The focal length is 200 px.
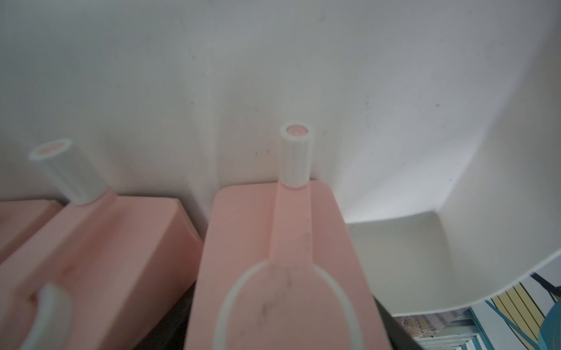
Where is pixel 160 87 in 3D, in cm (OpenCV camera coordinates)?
(-4.0, -2.7, 6.8)

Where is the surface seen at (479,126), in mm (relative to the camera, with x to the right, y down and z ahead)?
(88, -18, 85)

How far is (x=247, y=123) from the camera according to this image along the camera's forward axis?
77 mm

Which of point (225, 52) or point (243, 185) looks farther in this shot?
point (243, 185)

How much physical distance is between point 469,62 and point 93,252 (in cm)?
14.7

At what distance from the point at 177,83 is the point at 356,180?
0.287ft

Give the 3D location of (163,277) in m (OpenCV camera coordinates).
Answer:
(-0.044, 0.039, 0.078)

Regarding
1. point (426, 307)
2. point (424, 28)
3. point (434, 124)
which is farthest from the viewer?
point (426, 307)

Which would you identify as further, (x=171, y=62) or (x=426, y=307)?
(x=426, y=307)

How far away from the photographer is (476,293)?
102 mm

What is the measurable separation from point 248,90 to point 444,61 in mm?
69

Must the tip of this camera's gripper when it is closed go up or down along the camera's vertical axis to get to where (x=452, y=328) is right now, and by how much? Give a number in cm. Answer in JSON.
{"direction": "down", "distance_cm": 19.5}

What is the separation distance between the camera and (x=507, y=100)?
3.08 inches

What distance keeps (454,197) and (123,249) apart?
0.160m

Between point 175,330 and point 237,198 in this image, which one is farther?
point 237,198

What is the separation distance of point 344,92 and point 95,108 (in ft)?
0.297

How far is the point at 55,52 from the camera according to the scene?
0.060 m

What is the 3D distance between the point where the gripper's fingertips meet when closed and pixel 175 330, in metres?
0.046

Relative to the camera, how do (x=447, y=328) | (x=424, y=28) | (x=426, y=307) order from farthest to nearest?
(x=447, y=328)
(x=426, y=307)
(x=424, y=28)

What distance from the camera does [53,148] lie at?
0.207 ft

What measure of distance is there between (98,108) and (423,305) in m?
0.174

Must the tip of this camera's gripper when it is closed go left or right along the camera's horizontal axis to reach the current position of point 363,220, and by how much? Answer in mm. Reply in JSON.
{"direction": "right", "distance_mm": 53}

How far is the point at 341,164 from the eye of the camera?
3.65 inches

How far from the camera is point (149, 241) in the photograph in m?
0.075

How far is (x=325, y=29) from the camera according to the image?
0.060 m

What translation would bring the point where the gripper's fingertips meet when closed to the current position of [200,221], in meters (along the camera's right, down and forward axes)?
(-0.044, -0.025, 0.017)

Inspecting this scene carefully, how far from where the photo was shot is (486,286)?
99mm
